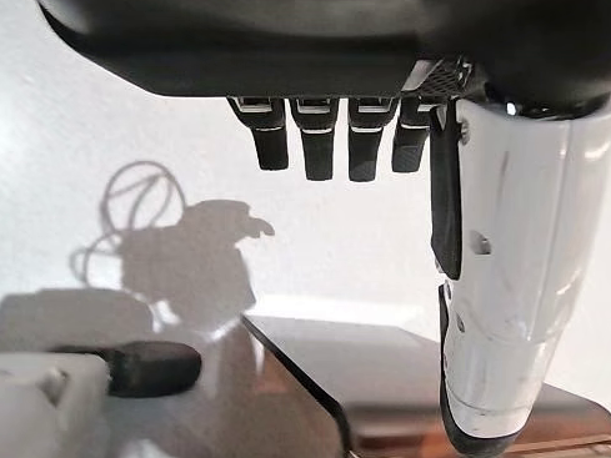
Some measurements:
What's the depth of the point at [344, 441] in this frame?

Around 0.25 metres.

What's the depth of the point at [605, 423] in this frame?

Around 0.34 metres.

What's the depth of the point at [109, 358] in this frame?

Around 0.51 metres.

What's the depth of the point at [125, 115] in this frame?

Around 0.58 metres.

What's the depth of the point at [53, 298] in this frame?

Around 0.52 metres.

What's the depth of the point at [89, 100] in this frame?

Around 0.57 metres.

